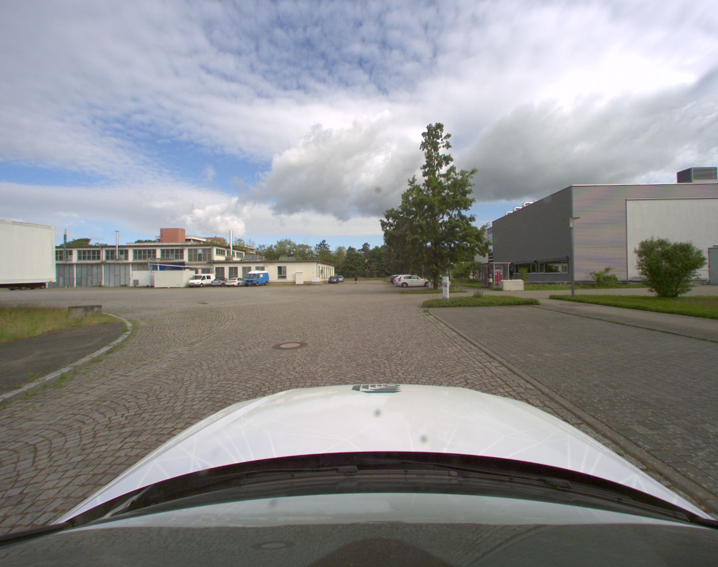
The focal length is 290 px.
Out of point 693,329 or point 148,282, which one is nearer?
point 693,329

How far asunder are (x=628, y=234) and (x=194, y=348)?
31.8m

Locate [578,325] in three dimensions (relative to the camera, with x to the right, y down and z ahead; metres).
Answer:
(5.89, 1.10, 7.65)

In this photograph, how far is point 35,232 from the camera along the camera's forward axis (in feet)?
42.2

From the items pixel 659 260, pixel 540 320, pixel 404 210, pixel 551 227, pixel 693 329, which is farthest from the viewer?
pixel 551 227

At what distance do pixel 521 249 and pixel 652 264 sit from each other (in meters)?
21.5

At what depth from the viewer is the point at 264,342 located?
282 inches

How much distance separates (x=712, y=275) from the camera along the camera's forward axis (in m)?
23.4

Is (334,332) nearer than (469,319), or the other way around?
(334,332)

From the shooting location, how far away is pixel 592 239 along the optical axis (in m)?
23.9

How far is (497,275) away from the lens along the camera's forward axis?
2505 cm

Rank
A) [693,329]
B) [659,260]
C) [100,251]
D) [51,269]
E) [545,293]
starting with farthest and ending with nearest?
[100,251]
[545,293]
[51,269]
[659,260]
[693,329]

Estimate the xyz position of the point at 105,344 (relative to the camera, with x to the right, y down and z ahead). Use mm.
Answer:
(-5722, 1365, 7006)

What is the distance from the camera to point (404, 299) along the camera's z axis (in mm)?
17329

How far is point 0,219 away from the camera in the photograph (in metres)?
11.8

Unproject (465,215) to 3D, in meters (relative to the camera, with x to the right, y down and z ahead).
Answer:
(8.34, -5.24, 22.40)

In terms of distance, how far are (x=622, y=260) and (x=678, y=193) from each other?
24.1 ft

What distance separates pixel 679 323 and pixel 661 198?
2493cm

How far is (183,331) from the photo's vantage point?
29.5ft

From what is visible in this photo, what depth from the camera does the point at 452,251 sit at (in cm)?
2485

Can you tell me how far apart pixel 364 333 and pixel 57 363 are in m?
5.94

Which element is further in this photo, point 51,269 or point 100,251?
point 100,251

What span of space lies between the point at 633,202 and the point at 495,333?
27.1 m
